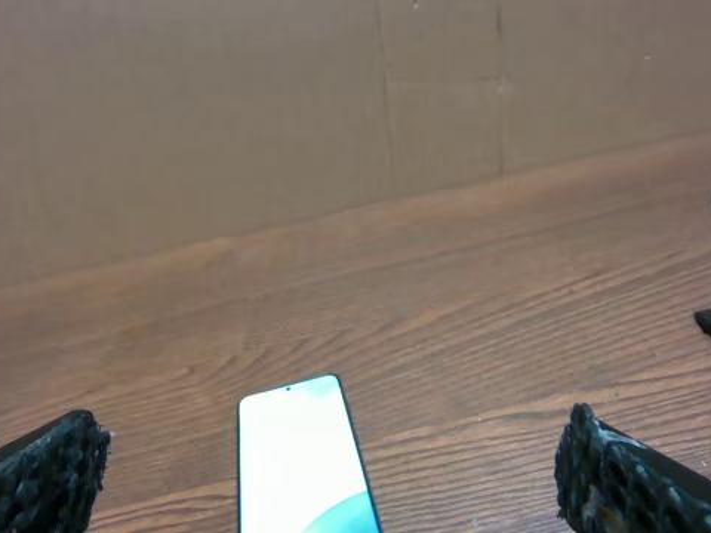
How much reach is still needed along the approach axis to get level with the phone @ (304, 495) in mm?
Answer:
113
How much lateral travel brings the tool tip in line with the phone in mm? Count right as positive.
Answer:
-18
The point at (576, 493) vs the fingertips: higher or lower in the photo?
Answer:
lower
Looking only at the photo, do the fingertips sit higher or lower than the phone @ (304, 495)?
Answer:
higher
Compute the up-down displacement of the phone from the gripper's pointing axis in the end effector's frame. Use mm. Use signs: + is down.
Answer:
159
